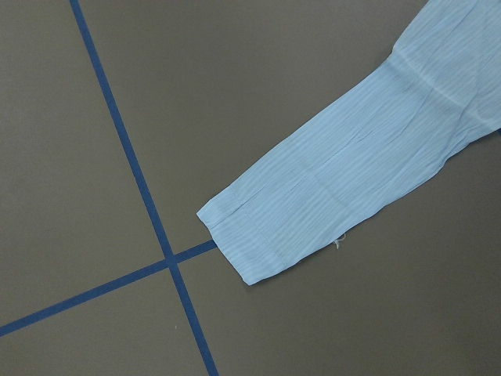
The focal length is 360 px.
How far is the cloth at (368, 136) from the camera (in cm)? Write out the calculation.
True size ≈ 13.1 cm
Endpoints: (336, 101), (415, 187)
Size in the image = √((415 − 336)² + (187 − 101)²) = 117 px
Distance from the camera = focal length × true size ÷ size in the image = 360 × 13.1 ÷ 117 = 40.3 cm
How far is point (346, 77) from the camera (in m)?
0.42
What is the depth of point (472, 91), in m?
0.41
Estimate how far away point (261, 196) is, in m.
0.41
